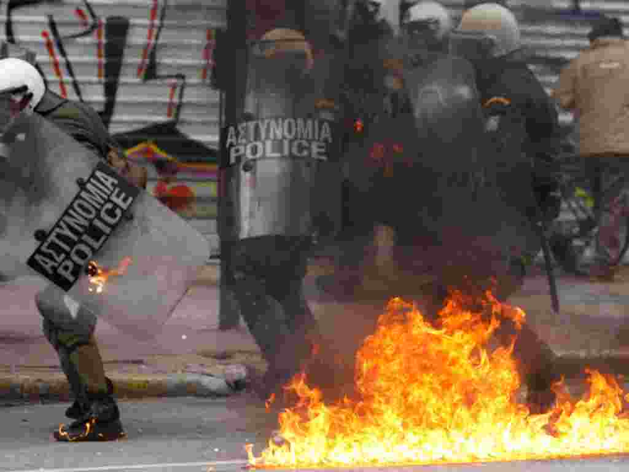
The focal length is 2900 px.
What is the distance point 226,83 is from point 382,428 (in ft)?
21.1

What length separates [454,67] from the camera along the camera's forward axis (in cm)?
1341

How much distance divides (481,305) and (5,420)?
2.22 meters

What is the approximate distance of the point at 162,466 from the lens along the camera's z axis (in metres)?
11.0

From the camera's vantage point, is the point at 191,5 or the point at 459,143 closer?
the point at 459,143

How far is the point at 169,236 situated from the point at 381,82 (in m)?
2.46

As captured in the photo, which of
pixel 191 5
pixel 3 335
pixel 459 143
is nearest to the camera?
pixel 459 143

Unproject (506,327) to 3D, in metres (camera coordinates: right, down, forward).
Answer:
(0.85, 0.41, 12.90)

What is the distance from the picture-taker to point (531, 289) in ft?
65.5

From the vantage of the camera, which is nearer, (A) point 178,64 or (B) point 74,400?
(B) point 74,400

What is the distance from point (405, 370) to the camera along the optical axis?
12.2 m

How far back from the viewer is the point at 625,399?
14.4m

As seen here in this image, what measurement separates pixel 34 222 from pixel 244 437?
4.67 ft

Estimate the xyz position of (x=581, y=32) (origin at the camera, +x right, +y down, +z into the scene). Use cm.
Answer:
(225, -172, 2447)

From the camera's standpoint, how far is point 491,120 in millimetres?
13344

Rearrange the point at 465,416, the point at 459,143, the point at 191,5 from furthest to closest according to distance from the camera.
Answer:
the point at 191,5
the point at 459,143
the point at 465,416

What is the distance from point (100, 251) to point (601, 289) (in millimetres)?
10198

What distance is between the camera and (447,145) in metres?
13.6

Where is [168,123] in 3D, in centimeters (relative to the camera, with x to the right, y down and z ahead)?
(-115, -89, 2292)

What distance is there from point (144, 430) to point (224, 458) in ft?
4.44

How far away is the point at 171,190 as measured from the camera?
2278 cm

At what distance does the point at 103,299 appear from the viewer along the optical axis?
11.9 m

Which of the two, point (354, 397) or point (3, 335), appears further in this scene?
point (3, 335)
